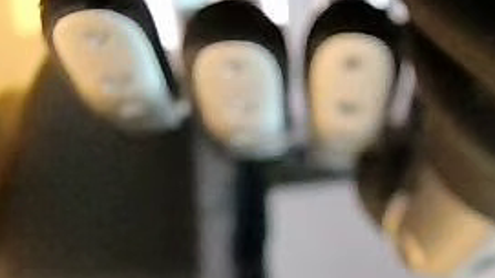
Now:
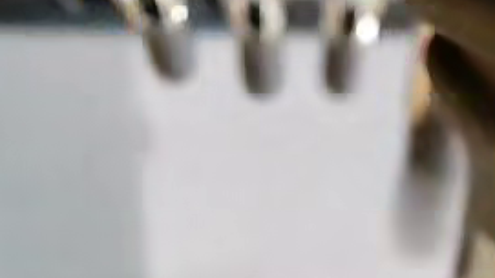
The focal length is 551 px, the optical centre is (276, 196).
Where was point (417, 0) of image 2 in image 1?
on the gripper
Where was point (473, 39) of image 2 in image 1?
on the gripper
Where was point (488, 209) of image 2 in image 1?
on the gripper
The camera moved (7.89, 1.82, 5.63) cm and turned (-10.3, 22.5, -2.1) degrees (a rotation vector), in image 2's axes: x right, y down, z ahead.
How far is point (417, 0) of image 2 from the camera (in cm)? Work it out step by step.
Match in image 1: it moves with the camera, so can't triangulate
Depth ≈ 7.3 cm
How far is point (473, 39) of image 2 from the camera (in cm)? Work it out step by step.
Match in image 1: it moves with the camera, so can't triangulate
Depth ≈ 6.5 cm
